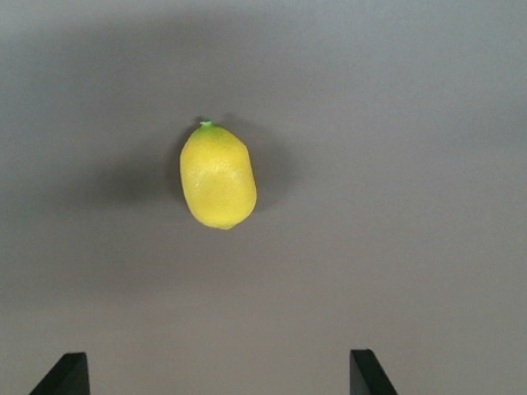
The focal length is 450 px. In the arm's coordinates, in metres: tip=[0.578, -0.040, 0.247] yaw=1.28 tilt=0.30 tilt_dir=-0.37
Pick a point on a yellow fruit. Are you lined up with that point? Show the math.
Yellow fruit: pixel (219, 190)
Going straight down, the gripper lands at: (239, 166)
Error right in the picture ≈ -0.015 m
Error up in the picture ≈ -0.017 m
Picture right, in the arm's axes = (cos(yaw), sin(yaw)) = (cos(1.28), sin(1.28)) = (0.287, 0.958)
Picture up, in the arm's axes = (-sin(yaw), cos(yaw)) = (-0.958, 0.287)
Move = error right * picture right + error up * picture up = -0.015 * (0.287, 0.958) + (-0.017) * (-0.958, 0.287) = (0.012, -0.019) m
Target = tip + move = (0.578, -0.040) + (0.012, -0.019) = (0.590, -0.059) m
Length of the move = sqrt(0.012^2 + (-0.019)^2) = 0.022 m
Lined up (within 0.02 m)? 0.022 >= 0.02, so no
